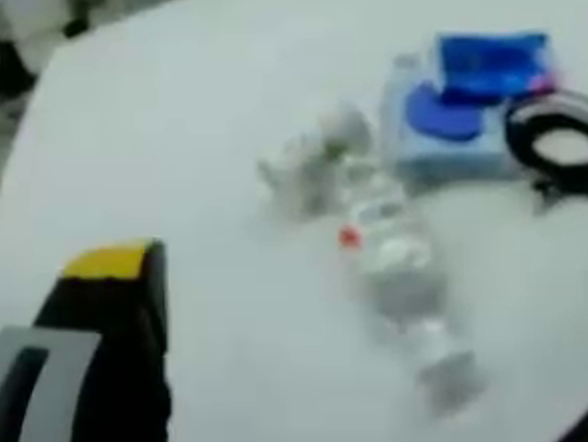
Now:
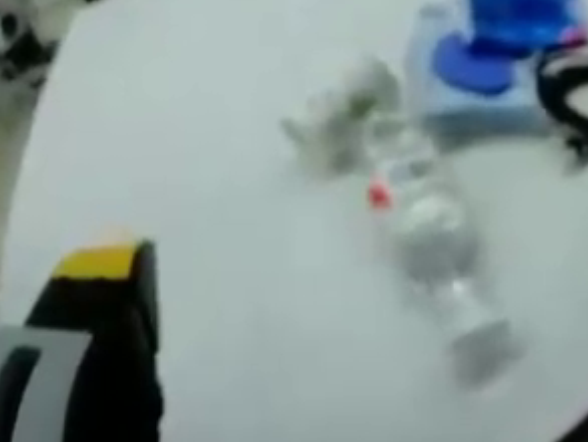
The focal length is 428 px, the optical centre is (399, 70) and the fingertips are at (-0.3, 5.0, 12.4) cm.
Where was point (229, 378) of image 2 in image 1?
[210, 406]
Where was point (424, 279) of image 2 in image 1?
[394, 315]
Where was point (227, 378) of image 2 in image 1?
[208, 406]
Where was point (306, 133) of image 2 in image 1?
[281, 176]
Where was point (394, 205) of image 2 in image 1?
[364, 245]
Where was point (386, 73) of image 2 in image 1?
[360, 119]
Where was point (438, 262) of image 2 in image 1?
[408, 298]
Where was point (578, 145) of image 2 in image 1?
[545, 188]
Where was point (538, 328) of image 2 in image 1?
[505, 360]
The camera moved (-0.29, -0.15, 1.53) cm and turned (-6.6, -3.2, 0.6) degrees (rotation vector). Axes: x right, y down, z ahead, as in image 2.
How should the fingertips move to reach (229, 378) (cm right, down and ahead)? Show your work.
Same point in image 1: (210, 406)
Lens distortion: too large to triangulate
Depth by eye ≈ 19.3 cm
Right of the camera ≈ -10.3 cm
Down from the camera ≈ 18.6 cm
From the fingertips = (right, down, depth) − fingertips = (-10.3, 18.6, 19.3) − (-0.3, 5.0, 12.4) = (-10.0, 13.6, 6.9) cm
Between the fingers? no
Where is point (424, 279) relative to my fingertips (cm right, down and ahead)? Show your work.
Same point in image 1: (394, 315)
Lens distortion: too large to triangulate
Depth by eye ≈ 22.4 cm
Right of the camera ≈ 1.4 cm
Down from the camera ≈ 12.0 cm
From the fingertips = (right, down, depth) − fingertips = (1.4, 12.0, 22.4) − (-0.3, 5.0, 12.4) = (1.7, 7.0, 10.0) cm
Between the fingers? no
